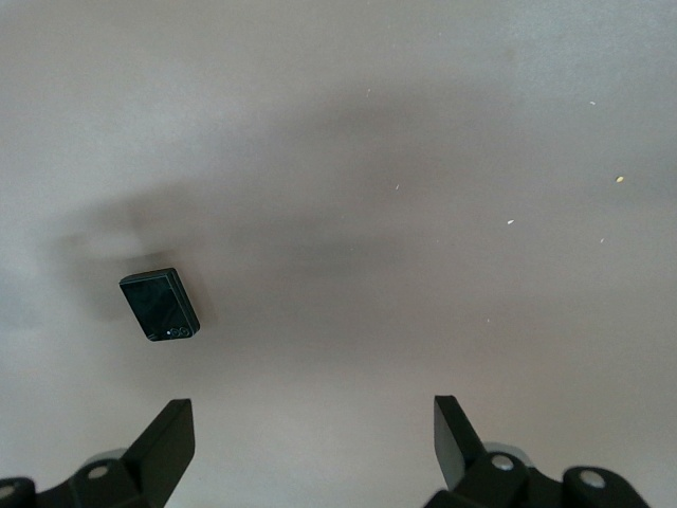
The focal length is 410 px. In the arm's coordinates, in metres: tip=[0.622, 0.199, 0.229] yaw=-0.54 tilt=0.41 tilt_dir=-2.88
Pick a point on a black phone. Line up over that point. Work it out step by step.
Black phone: pixel (156, 295)
Spot straight below the gripper: (400, 223)
Error right in the image ≈ -0.266 m
Error up in the image ≈ -0.100 m
Image right, in the arm's axes = (cos(yaw), sin(yaw)) = (cos(-0.54), sin(-0.54)) = (0.858, -0.514)
Image up, in the arm's axes = (-sin(yaw), cos(yaw)) = (0.514, 0.858)
Move = error right · image right + error up · image up = -0.266 · (0.858, -0.514) + (-0.100) · (0.514, 0.858) = (-0.280, 0.051) m
Target = tip + move = (0.622, 0.199) + (-0.280, 0.051) = (0.342, 0.250) m
Length of the move = √((-0.280)² + 0.051²) = 0.285 m
Lined up already (within 0.02 m)? 0.285 ≥ 0.02, so no
